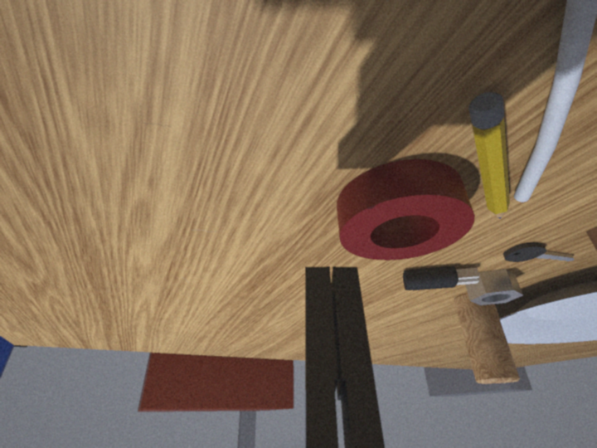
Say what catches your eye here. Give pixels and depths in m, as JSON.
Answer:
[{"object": "key", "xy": [531, 252], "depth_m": 0.210}, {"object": "nut", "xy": [494, 285], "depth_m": 0.238}, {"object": "pencil", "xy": [492, 149], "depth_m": 0.119}, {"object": "plug", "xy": [439, 278], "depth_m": 0.229}, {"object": "cylinder", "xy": [486, 342], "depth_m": 0.263}]

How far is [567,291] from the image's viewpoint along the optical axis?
0.269 m

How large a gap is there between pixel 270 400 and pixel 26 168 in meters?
1.345

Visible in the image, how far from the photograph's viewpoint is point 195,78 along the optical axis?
0.337ft

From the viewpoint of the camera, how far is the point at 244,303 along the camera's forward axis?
30.4 centimetres

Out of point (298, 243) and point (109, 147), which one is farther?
point (298, 243)

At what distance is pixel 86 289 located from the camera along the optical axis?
0.265 metres

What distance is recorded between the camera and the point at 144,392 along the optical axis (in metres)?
1.112

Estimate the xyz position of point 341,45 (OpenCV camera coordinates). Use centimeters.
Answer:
(1.3, -5.3, 9.4)

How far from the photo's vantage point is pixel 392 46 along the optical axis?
9.5 centimetres

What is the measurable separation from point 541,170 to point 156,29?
0.152 meters

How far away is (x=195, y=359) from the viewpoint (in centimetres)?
122.8

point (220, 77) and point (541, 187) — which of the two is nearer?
point (220, 77)

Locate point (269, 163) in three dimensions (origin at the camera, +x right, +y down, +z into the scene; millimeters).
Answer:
(-13, -26, 138)

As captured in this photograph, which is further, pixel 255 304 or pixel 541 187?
pixel 255 304

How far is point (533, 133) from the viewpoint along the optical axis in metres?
0.125

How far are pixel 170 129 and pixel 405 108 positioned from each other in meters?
0.087

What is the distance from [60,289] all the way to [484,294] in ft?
1.112
